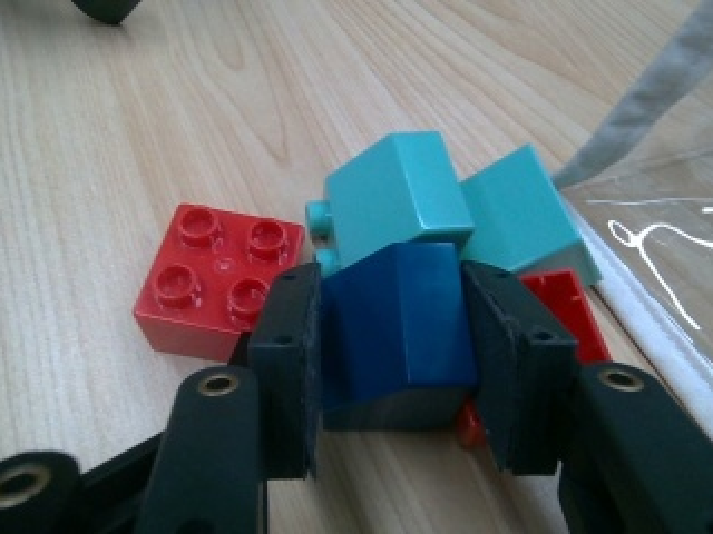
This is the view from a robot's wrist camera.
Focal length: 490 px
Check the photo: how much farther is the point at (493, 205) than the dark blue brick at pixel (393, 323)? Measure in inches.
1.7 in
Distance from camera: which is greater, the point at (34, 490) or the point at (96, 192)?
the point at (96, 192)
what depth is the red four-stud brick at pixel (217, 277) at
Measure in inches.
4.3 in
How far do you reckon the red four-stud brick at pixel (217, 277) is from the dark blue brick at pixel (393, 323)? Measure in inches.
1.8 in
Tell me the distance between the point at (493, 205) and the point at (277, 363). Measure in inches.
3.2 in
